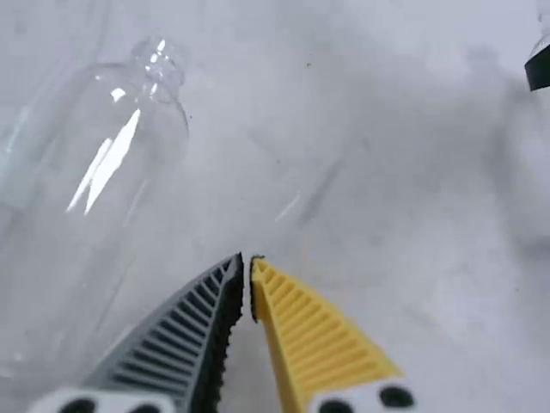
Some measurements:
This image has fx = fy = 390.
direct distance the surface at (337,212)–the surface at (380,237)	22 millimetres
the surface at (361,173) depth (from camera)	181 millimetres
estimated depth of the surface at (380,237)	173 millimetres
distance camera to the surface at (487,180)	196 millimetres
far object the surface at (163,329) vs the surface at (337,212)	the surface at (337,212)
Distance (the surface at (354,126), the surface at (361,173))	25 millimetres
